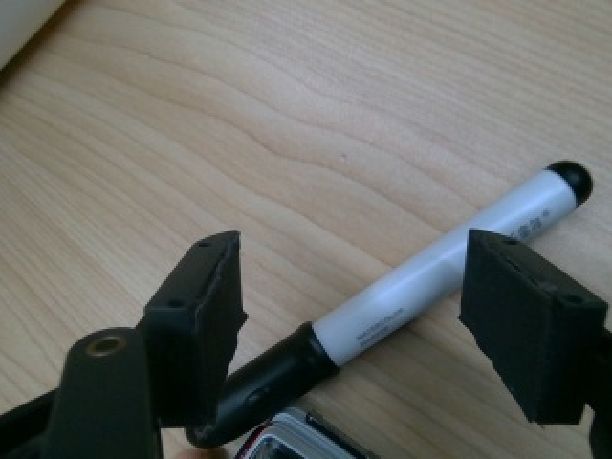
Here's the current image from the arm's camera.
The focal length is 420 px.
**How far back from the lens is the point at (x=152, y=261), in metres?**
around 0.146 m

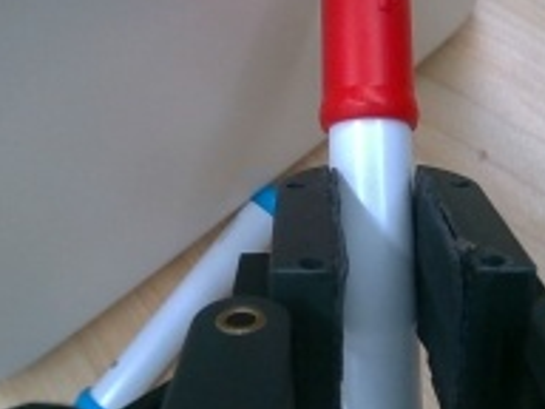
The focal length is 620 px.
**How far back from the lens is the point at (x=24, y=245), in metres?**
around 0.156 m

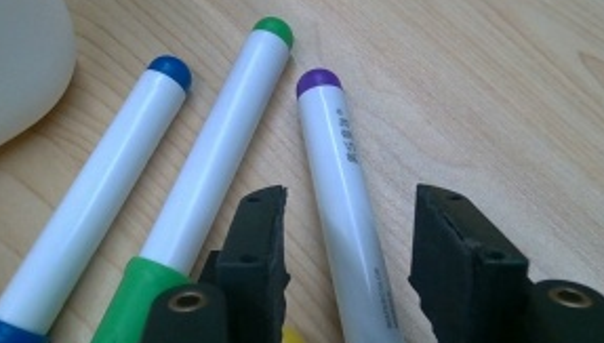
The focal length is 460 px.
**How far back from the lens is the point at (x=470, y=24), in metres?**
around 0.165 m

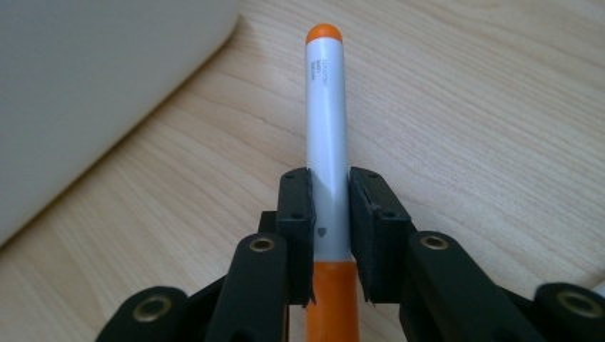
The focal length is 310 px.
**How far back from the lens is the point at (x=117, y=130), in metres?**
around 0.134 m

